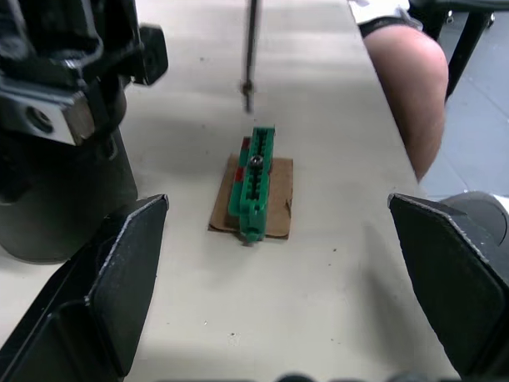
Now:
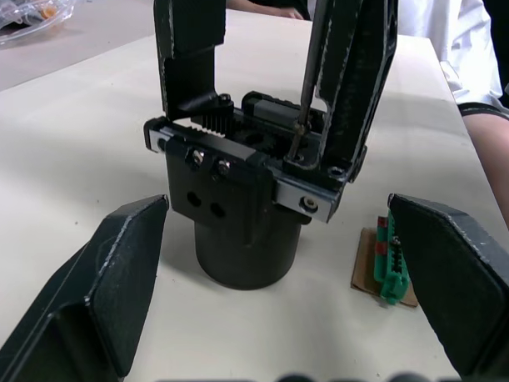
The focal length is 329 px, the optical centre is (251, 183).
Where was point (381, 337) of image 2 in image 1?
[240, 284]
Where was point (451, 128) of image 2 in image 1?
[342, 30]
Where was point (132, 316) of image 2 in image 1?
on the gripper
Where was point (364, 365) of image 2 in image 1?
[215, 326]
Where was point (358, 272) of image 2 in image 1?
[217, 209]
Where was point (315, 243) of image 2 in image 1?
[167, 183]
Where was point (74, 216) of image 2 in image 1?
out of view
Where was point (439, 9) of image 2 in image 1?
out of view
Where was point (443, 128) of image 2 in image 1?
[333, 32]
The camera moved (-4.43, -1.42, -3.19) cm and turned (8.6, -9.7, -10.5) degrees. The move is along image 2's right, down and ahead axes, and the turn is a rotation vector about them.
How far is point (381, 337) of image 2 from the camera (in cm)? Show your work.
Match in image 1: (240, 284)
Lens distortion: small
Without the rotation = (240, 284) rotated by (-8.6, 9.7, 10.5) degrees = (273, 343)
Parallax in x = 273 − 381 = -108 px
Pixels from centre = 273 − 251 = 22 px
Depth = (focal length × move right − pixels from centre × move ahead) / parallax = (329 × (-4.43) − 22 × (-3.19)) / (-108) = (-1457.47 − (-70.18)) / (-108) = -1387.29 / (-108) = 12.8 cm
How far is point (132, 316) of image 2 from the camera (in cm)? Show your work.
Match in image 1: it moves with the camera, so can't triangulate
Depth ≈ 7.2 cm
